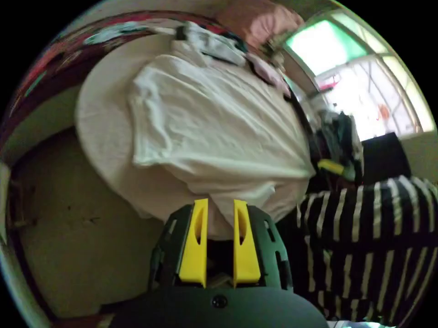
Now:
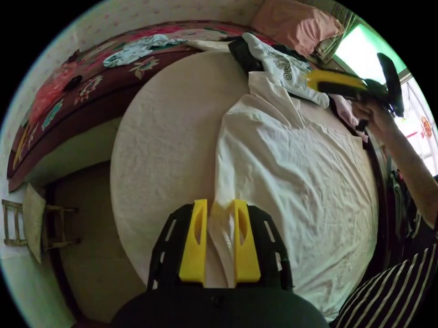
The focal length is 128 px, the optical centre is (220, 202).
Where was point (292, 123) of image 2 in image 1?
[201, 65]
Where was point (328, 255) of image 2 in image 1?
[236, 137]
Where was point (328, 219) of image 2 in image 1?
[230, 113]
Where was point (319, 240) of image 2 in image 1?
[221, 122]
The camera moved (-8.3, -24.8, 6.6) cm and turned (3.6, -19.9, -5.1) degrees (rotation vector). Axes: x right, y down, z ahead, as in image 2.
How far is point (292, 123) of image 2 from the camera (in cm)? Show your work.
Match in image 1: (201, 65)
Lens distortion: too large to triangulate
Depth by eye ≈ 22.2 cm
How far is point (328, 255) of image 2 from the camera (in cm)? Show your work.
Match in image 1: (236, 137)
Lens distortion: too large to triangulate
Depth by eye ≈ 20.3 cm
